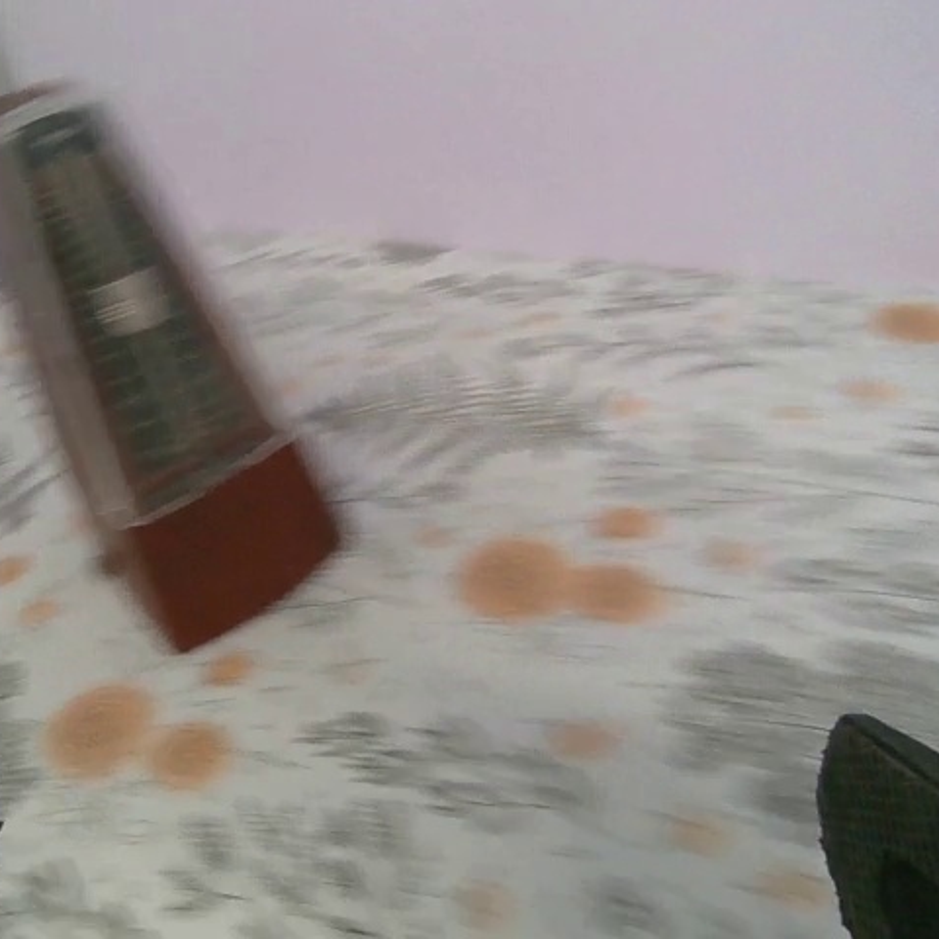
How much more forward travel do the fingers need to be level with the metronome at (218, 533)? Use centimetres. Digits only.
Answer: 21.1
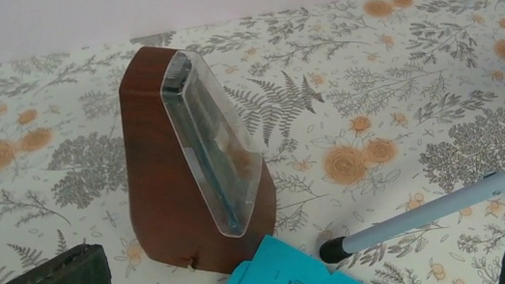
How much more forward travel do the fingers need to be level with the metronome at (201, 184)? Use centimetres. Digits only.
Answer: 15.6
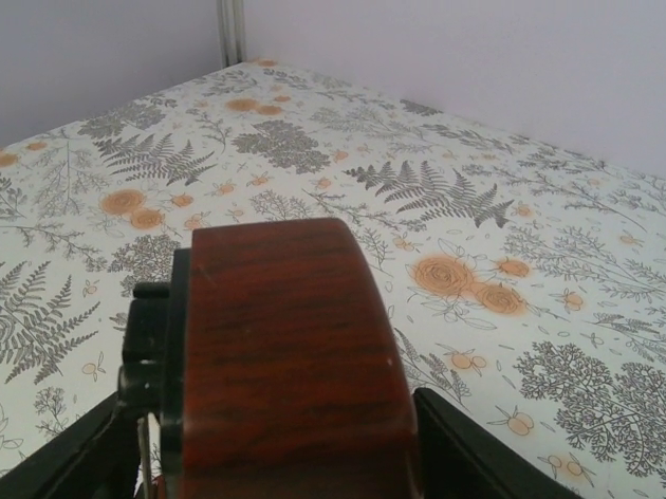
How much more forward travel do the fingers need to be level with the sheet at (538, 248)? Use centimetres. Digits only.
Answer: 26.1
